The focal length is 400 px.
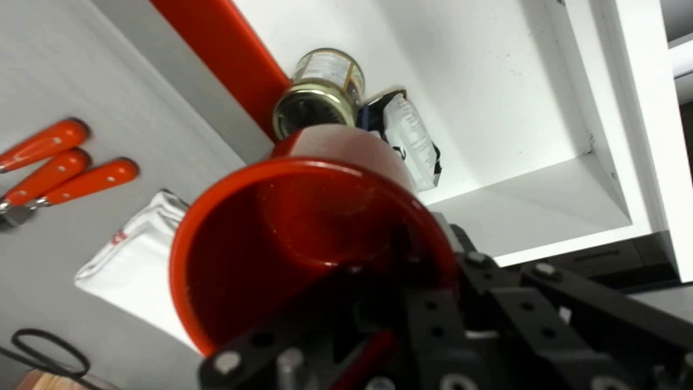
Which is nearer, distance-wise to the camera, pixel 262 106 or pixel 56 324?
pixel 262 106

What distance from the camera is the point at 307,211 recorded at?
0.703 feet

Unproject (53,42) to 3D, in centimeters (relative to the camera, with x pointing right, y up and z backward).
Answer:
(-16.3, 8.5, -22.4)

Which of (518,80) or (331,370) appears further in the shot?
(518,80)

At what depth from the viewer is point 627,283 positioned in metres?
0.400

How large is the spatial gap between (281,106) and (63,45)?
0.155 metres

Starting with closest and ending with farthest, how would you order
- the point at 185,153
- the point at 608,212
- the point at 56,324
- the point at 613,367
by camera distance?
the point at 613,367
the point at 185,153
the point at 608,212
the point at 56,324

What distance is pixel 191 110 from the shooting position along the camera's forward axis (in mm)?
242

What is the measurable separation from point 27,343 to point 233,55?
1.730 feet

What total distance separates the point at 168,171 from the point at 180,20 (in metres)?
0.184

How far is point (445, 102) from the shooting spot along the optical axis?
40.8 centimetres

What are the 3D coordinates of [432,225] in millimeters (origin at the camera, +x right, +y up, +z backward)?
(26, -9, -120)

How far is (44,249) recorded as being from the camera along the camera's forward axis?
0.381m

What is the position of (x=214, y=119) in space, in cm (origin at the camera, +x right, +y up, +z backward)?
(-8.3, 4.7, -25.3)

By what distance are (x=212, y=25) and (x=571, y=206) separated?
0.385 m

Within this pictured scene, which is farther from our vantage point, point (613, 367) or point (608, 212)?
point (608, 212)

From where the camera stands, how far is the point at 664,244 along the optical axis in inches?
12.89

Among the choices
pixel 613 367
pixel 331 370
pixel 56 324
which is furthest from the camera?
pixel 56 324

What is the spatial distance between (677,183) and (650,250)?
0.487ft

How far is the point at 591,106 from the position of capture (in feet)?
1.002

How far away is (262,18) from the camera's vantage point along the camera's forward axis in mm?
382

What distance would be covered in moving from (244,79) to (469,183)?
27.6 cm

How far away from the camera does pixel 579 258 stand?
42.2 cm
